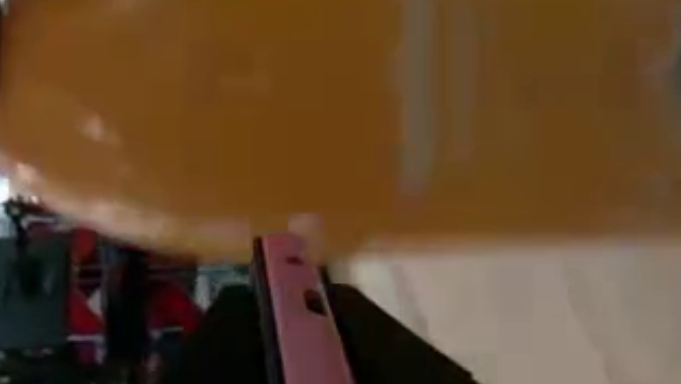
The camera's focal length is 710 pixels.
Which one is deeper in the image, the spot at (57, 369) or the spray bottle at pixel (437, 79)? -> The spot at (57, 369) lies farther out.
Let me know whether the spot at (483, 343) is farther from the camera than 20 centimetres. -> yes
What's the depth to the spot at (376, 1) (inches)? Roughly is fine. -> It's roughly 5 inches from the lens.
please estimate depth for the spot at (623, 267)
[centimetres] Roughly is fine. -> Roughly 27 centimetres.
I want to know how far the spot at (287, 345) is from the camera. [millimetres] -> 82 millimetres, roughly.
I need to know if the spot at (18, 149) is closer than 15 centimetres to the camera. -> yes
